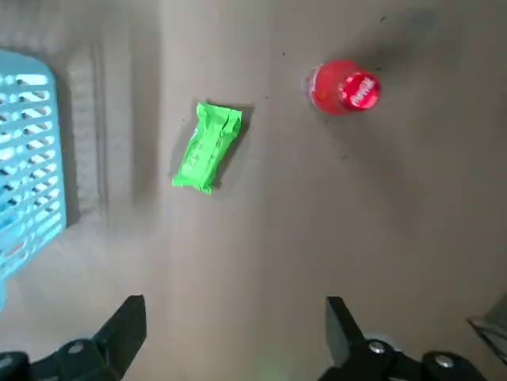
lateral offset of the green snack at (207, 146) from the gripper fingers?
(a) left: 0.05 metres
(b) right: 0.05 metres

(a)

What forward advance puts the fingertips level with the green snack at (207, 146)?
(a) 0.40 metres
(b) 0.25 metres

(b)

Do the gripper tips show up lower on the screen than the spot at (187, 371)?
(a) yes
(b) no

(b)

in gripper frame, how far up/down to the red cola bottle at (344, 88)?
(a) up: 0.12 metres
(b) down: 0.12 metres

(a)

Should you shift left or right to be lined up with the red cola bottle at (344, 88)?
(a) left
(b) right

(b)

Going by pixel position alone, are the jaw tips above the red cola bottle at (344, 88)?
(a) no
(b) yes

(a)

